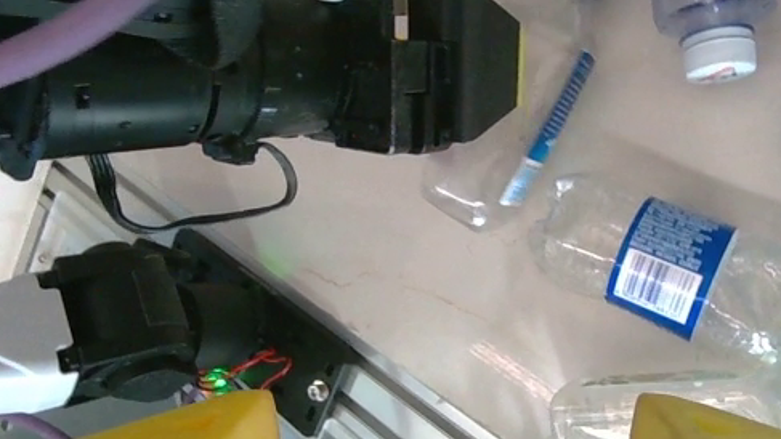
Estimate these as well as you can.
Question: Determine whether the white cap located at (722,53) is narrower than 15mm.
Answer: no

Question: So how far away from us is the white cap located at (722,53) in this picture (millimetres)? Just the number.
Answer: 285

